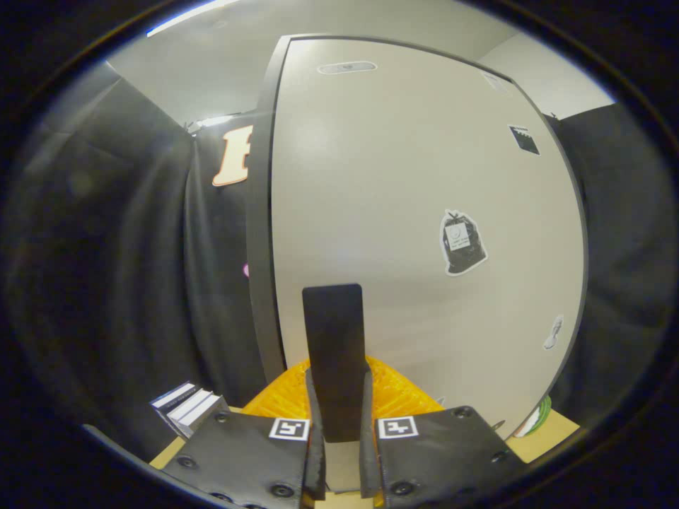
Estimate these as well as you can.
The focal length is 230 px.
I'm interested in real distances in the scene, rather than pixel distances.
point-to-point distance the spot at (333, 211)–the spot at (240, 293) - 28.4 inches
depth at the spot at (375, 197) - 5.5 inches
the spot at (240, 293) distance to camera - 29.4 inches
